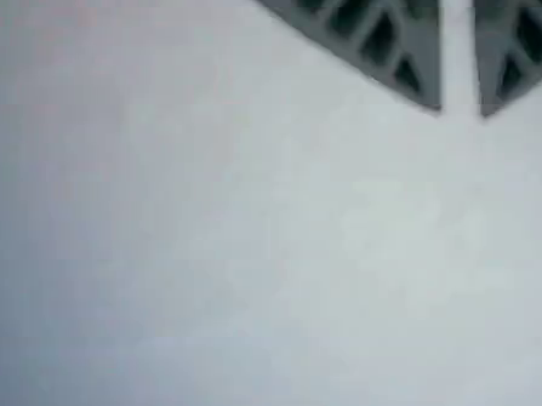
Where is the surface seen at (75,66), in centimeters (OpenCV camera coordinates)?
(-8.4, -5.9, 23.9)

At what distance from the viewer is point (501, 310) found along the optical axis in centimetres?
17.8

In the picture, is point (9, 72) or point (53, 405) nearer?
point (53, 405)

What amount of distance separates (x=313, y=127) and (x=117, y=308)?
0.327ft

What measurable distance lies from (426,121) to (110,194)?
124 mm

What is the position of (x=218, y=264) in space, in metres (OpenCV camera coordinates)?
(-0.018, 0.022, 0.191)

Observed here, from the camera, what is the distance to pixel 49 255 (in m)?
0.196

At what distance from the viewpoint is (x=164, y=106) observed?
0.227m

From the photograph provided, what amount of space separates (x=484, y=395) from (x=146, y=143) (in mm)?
150

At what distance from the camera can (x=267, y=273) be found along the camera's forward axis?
0.189m

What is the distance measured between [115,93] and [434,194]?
0.135 metres

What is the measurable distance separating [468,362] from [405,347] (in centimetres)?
2.0

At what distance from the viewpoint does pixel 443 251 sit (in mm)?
189

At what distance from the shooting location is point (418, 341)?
0.573ft

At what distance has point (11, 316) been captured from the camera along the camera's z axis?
185 millimetres

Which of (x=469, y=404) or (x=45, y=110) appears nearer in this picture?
(x=469, y=404)

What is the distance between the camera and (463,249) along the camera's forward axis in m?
0.190

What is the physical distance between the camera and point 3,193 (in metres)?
0.210

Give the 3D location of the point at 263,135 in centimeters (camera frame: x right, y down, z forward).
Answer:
(-0.3, -2.7, 21.7)

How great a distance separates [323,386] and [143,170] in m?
0.104
